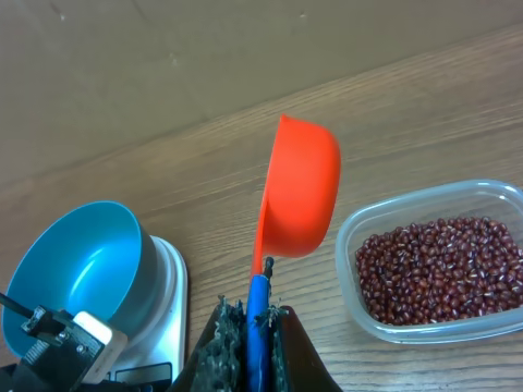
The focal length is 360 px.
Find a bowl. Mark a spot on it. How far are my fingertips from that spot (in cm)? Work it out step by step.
Where the fingertips would meet: at (265, 324), depth ≈ 9.5 cm
Bowl: at (478, 197), depth ≈ 29.9 cm
Ahead = object depth - fingertip depth = 29.9 - 9.5 = 20.4 cm
Right of the fingertips ≈ 18.1 cm
Down from the fingertips ≈ -3.2 cm
Total distance = √(ahead² + right² + down²) = √(20.4² + 18.1² + (-3.2)²) = 27.5 cm
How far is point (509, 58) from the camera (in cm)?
44.7
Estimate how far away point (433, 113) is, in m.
0.44
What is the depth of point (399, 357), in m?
0.31
